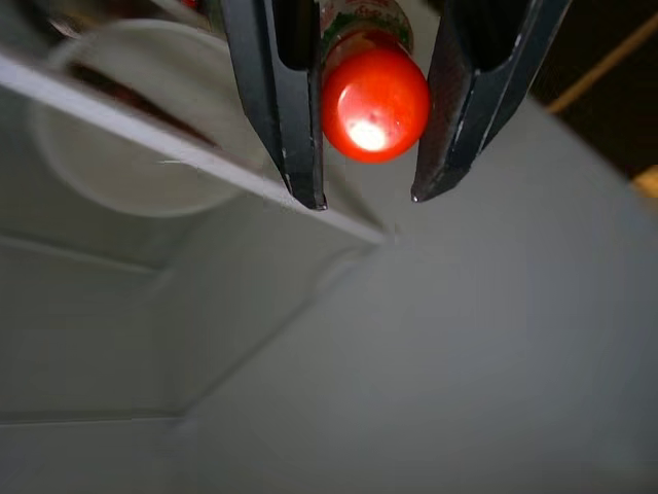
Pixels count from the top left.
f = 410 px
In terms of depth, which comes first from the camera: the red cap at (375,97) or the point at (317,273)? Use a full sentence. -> Of the red cap at (375,97) and the point at (317,273), the shallower in depth is the red cap at (375,97).
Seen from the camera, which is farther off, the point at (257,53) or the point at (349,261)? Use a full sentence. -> Comparing the point at (349,261) and the point at (257,53), the more distant object is the point at (349,261).
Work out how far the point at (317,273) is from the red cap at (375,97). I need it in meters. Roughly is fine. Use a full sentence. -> The point at (317,273) and the red cap at (375,97) are 0.22 meters apart.
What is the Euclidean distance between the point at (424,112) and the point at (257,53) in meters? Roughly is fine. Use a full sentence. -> The point at (424,112) and the point at (257,53) are 0.04 meters apart.
